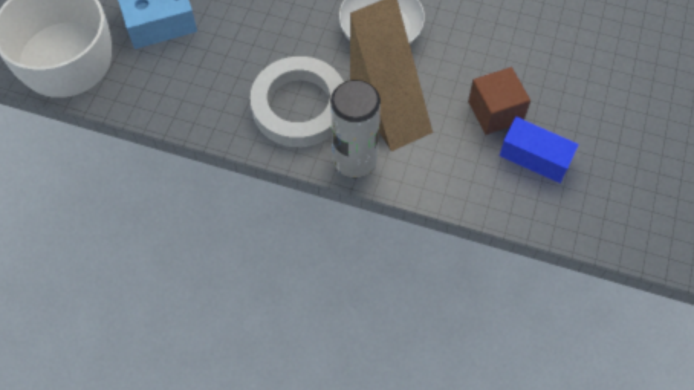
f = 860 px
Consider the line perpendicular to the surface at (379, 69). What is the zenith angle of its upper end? ~53 degrees.
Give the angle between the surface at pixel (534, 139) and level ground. ~0 degrees.
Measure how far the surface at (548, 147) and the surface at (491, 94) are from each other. ~3.6 in.
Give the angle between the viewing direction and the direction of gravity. ~26 degrees.
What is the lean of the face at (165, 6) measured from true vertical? ~89 degrees.
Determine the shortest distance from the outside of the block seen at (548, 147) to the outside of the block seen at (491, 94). ~0.3 in.
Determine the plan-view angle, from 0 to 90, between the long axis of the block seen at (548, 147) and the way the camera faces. ~61 degrees.
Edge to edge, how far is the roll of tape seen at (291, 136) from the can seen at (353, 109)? ~0.7 in.
